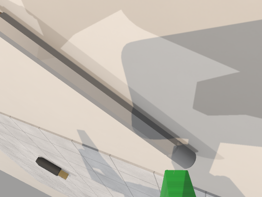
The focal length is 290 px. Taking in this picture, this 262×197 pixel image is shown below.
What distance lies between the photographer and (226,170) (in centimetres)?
16.6

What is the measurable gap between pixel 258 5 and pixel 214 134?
0.075 metres

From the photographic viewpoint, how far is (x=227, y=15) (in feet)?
0.278

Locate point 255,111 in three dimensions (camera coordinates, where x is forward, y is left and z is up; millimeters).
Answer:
(114, -48, -5)

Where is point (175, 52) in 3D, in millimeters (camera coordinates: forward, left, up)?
(107, -16, 17)

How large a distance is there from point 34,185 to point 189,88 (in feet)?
2.369

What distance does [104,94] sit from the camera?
14.5cm

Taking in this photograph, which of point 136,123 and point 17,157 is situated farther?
point 17,157

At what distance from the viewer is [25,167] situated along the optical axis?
53.4cm

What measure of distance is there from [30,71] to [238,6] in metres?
0.135

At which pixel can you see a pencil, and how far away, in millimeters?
[83,83], 142 millimeters

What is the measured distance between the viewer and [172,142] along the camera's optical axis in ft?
0.513

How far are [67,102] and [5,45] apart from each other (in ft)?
0.173

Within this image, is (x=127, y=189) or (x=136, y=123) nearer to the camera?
(x=136, y=123)

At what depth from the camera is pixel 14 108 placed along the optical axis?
261mm

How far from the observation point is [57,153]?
0.318 m

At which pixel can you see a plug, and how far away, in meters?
(51, 167), 0.371 meters

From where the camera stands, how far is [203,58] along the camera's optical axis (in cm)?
10.3
